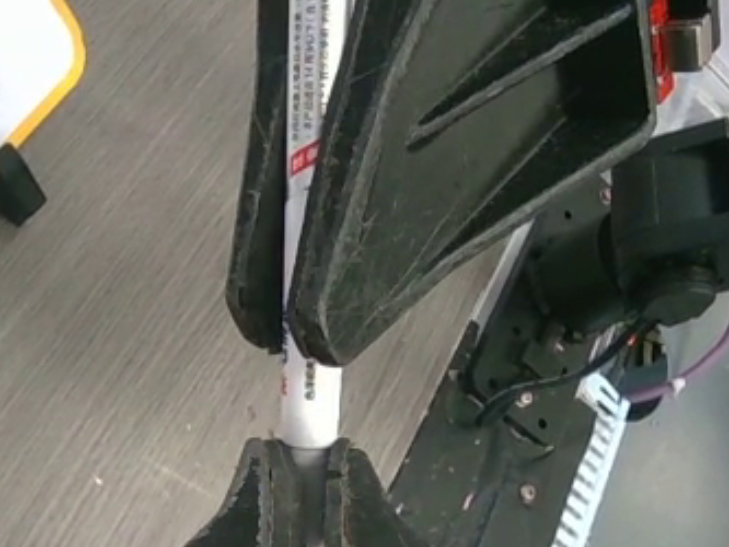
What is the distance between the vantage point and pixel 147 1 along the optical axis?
467 mm

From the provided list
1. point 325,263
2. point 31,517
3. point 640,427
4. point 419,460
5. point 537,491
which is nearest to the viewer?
point 325,263

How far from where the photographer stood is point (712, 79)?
2.379 feet

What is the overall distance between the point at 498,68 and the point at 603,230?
14.11 inches

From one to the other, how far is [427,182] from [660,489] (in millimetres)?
469

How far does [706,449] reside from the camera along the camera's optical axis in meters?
0.579

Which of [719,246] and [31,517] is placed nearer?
[31,517]

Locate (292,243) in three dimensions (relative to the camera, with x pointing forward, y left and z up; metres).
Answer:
(0.133, 0.011, 0.004)

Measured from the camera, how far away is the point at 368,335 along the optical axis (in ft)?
0.432

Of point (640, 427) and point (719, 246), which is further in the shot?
point (640, 427)

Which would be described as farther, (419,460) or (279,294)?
(419,460)

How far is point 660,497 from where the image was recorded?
1.778 ft

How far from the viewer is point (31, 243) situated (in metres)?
0.388

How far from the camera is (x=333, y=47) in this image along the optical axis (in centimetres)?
13.2

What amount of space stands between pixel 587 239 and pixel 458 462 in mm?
146

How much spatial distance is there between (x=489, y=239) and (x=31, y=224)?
0.990ft

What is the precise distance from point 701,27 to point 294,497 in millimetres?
113

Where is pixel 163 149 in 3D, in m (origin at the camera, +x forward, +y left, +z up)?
(0.440, 0.102, 0.062)

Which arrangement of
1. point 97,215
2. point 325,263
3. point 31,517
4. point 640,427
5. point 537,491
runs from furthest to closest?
point 640,427
point 537,491
point 97,215
point 31,517
point 325,263

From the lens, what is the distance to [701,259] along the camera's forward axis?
1.412ft

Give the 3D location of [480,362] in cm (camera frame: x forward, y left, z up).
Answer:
(49.2, -6.6, -5.1)

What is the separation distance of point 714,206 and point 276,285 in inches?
13.24

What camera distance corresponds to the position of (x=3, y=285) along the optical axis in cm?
37.5
